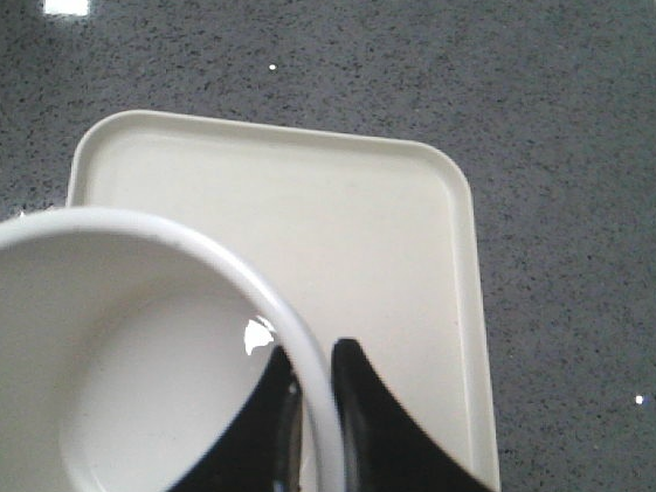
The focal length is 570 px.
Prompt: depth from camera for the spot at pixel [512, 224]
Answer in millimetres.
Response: 357 millimetres

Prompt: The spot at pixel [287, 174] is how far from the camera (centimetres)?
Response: 33 centimetres

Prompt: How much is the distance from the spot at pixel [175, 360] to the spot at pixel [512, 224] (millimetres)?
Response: 253 millimetres

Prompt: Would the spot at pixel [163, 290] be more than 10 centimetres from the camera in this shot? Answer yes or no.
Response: Yes

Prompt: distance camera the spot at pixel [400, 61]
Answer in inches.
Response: 15 inches

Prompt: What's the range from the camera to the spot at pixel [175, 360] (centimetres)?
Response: 16 centimetres

